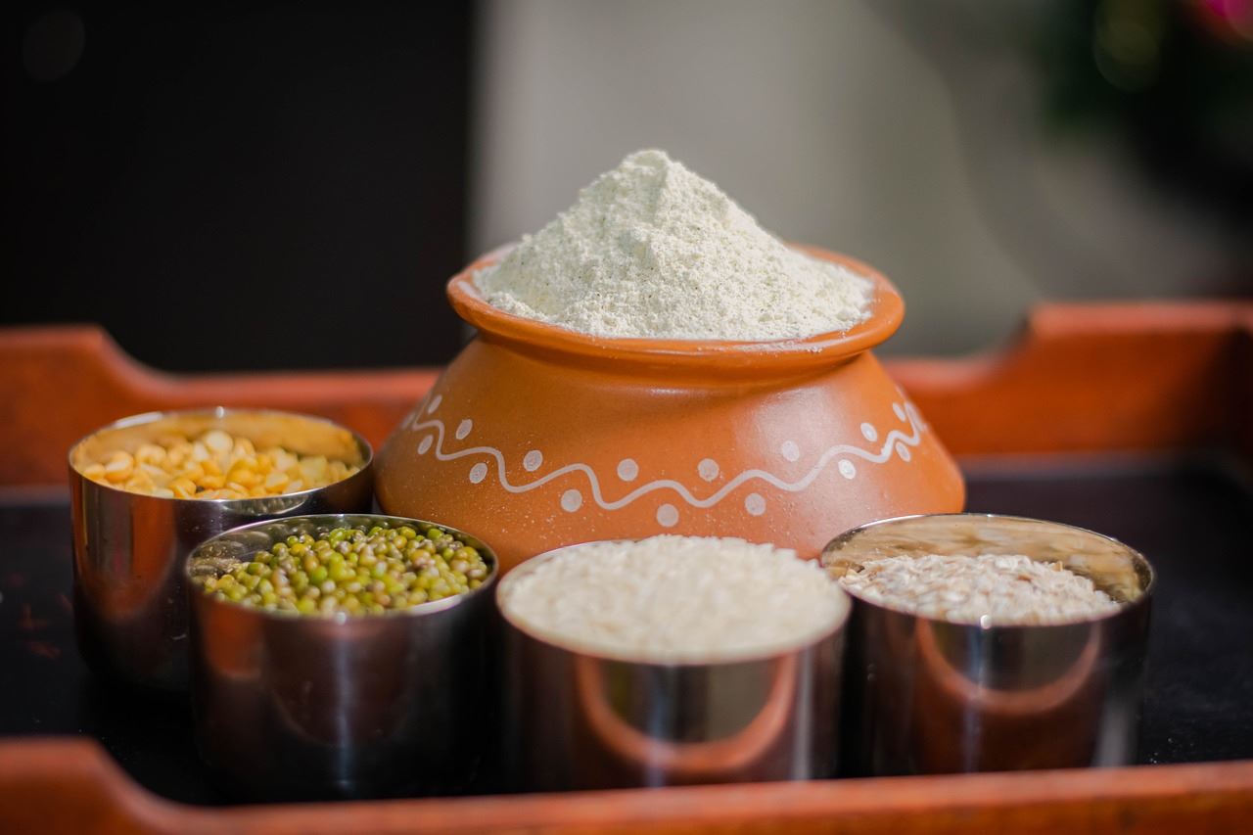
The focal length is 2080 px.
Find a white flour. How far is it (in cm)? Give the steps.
Position in the image: (671, 267)
Endpoints: (475, 275), (869, 290)
Apparent span = √((869 − 475)² + (290 − 275)²) = 394 px
True span ≈ 10.2 cm
Distance from the camera = focal length × true span ÷ apparent span = 2080 × 10.2 ÷ 394 = 53.8 cm
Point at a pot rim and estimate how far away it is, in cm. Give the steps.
Position in the image: (684, 349)
Endpoints: (455, 308), (895, 331)
Apparent span = √((895 − 455)² + (331 − 308)²) = 441 px
True span ≈ 10.8 cm
Distance from the camera = focal length × true span ÷ apparent span = 2080 × 10.8 ÷ 441 = 50.9 cm
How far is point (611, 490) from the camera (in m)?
0.516
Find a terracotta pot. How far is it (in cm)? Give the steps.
Position in the image: (662, 434)
Endpoints: (386, 444), (932, 434)
Apparent span = √((932 − 386)² + (444 − 434)²) = 546 px
True span ≈ 13.7 cm
Distance from the camera = focal length × true span ÷ apparent span = 2080 × 13.7 ÷ 546 = 52.2 cm
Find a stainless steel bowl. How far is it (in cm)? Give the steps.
Position in the image: (665, 714)
Endpoints: (506, 709), (837, 716)
Apparent span = √((837 − 506)² + (716 − 709)²) = 331 px
True span ≈ 7.3 cm
Distance from the camera = focal length × true span ÷ apparent span = 2080 × 7.3 ÷ 331 = 45.9 cm
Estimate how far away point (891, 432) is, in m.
0.543
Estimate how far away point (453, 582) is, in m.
0.487
